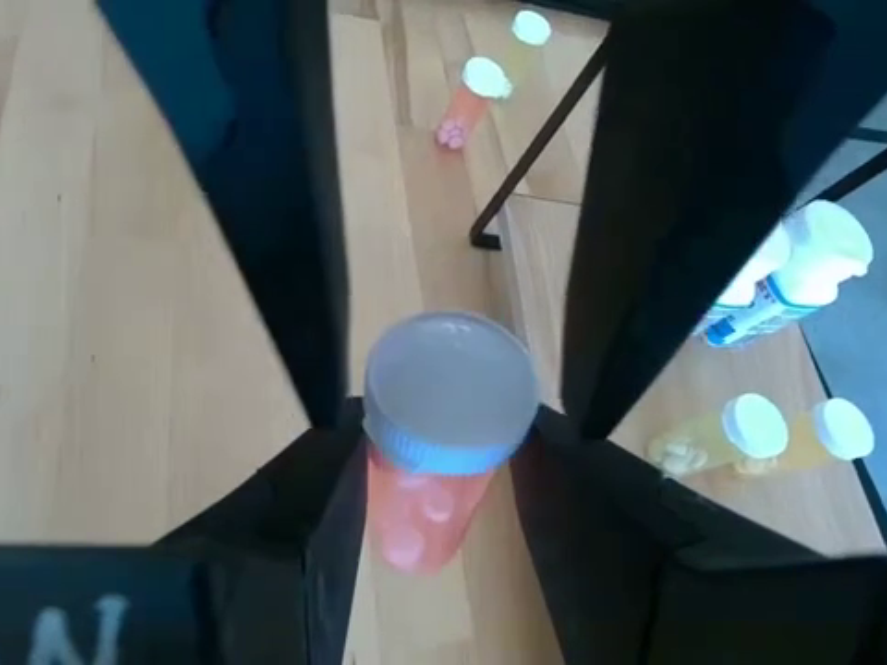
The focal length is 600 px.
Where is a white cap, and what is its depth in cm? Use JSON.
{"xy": [449, 399], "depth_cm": 9.2}
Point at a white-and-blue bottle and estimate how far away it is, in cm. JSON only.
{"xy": [832, 252], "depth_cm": 28.0}
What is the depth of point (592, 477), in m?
0.074
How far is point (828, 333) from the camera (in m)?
1.701
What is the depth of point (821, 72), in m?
0.047
